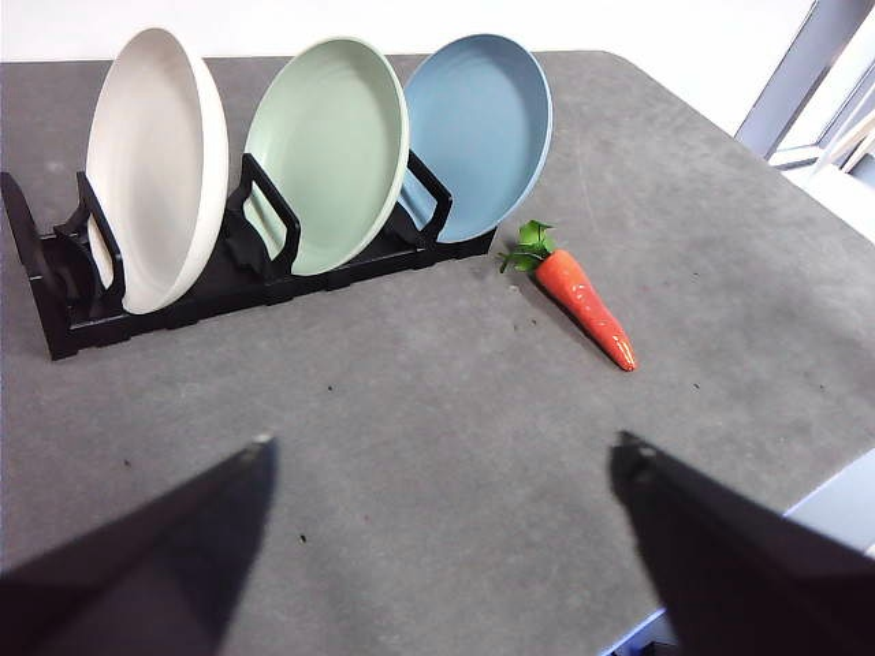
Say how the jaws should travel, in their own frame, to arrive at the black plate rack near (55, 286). left 26.2 cm / down 4.7 cm / forward 28.6 cm
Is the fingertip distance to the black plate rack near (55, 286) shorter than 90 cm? yes
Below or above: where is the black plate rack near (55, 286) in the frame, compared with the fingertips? above
